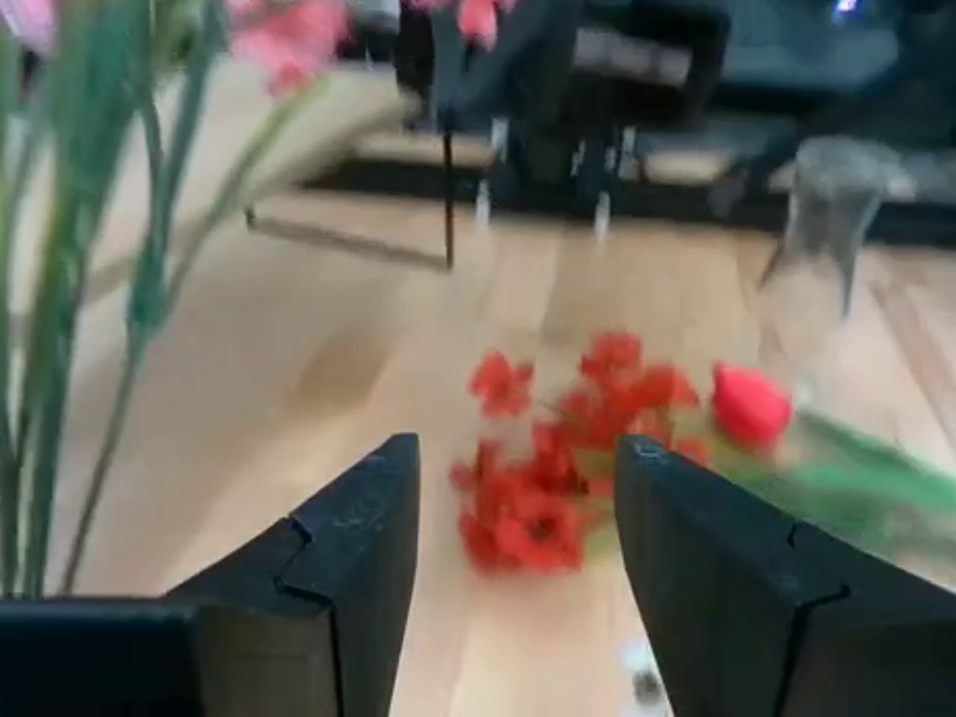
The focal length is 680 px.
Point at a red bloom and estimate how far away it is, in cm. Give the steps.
Pixel: (499, 385)
Opposite edges: (470, 381), (528, 389)
Apparent size = √((528 - 470)² + (389 - 381)²) = 59 px
True size ≈ 3.2 cm
Distance = focal length · true size / apparent size = 680 · 3.2 / 59 = 36.9 cm
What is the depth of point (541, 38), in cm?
26.4
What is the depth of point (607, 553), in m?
0.320
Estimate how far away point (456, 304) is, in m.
0.504
